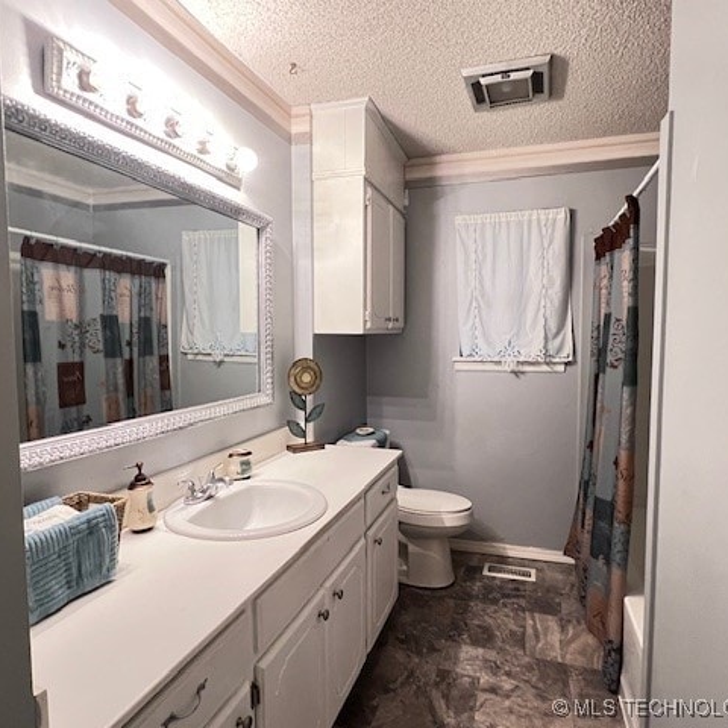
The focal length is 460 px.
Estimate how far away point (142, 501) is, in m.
1.268
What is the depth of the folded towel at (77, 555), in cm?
93.8
